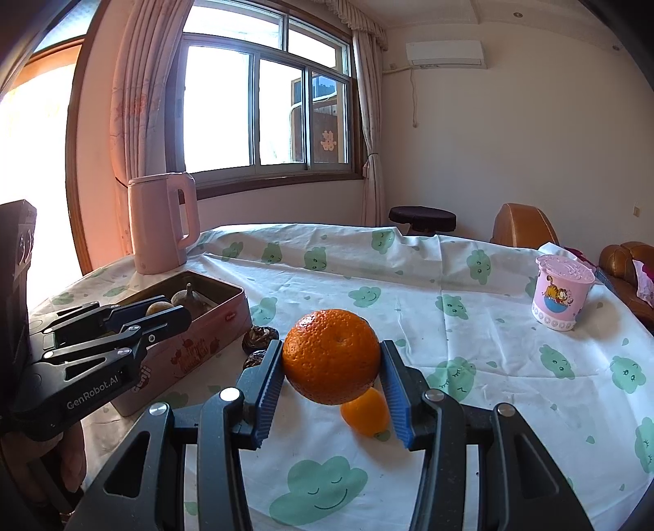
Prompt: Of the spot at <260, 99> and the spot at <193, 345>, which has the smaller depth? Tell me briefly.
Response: The spot at <193, 345> is nearer the lens.

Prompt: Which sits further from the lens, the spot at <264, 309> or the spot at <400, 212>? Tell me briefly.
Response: It would be the spot at <400, 212>.

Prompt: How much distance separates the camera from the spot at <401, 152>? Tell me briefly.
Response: It's roughly 2.26m from the lens.

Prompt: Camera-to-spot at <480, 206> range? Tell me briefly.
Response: Somewhere near 1.98m.

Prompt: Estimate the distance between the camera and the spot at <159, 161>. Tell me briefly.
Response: It's roughly 0.90m from the lens.

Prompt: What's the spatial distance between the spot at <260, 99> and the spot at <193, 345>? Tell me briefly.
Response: Around 1.76m, point to point.

